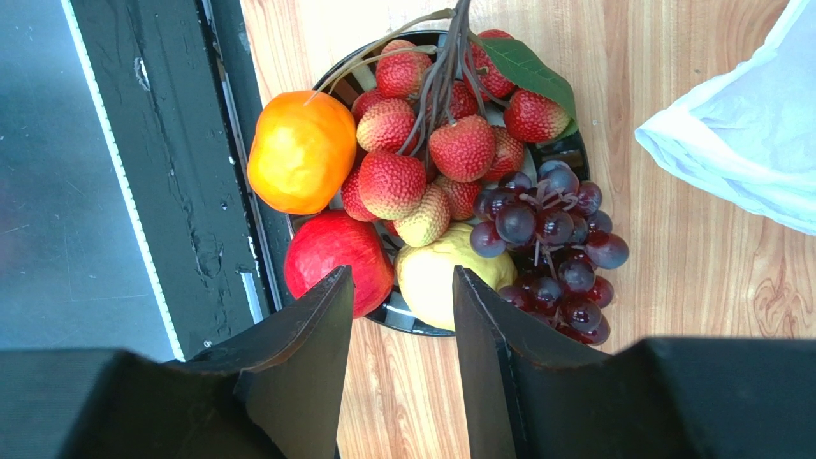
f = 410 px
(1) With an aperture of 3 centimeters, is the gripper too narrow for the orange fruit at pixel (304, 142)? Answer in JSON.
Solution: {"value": true}
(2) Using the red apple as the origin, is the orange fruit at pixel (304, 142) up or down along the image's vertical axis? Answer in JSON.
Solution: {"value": "up"}
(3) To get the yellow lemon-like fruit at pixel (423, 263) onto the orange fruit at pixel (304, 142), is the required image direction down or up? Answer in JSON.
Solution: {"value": "up"}
